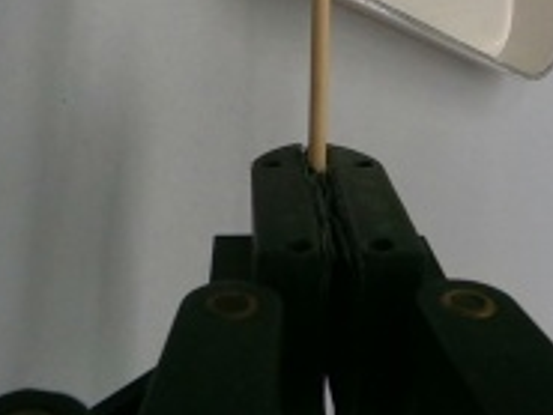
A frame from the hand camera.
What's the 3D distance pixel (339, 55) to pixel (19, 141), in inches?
3.6
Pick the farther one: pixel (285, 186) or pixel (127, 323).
pixel (127, 323)
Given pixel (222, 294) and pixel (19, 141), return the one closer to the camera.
pixel (222, 294)
